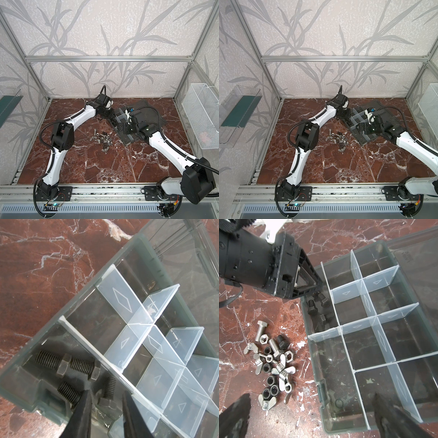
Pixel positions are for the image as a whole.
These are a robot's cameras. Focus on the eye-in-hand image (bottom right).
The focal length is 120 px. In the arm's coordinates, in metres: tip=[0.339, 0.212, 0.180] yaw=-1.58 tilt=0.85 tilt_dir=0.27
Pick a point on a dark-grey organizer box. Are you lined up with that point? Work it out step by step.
Dark-grey organizer box: at (326, 420)
Where the gripper would land if lowered straight down: (334, 384)
Gap right in the picture ≈ -0.014 m
Gap up in the picture ≈ -0.049 m
Picture right, in the arm's axes = (cos(yaw), sin(yaw)) = (cos(-1.58), sin(-1.58)) = (-0.009, -1.000)
Picture up, in the arm's axes = (-sin(yaw), cos(yaw)) = (1.000, -0.009)
Move = gap right × picture right + gap up × picture up = -0.014 × (-0.009, -1.000) + (-0.049) × (1.000, -0.009) = (-0.049, 0.014) m
Target = tip + move = (0.339, 0.212) + (-0.049, 0.014) = (0.290, 0.226) m
Length of the move = √((-0.049)² + 0.014²) = 0.051 m
Lined up (within 0.02 m)? 0.051 ≥ 0.02, so no
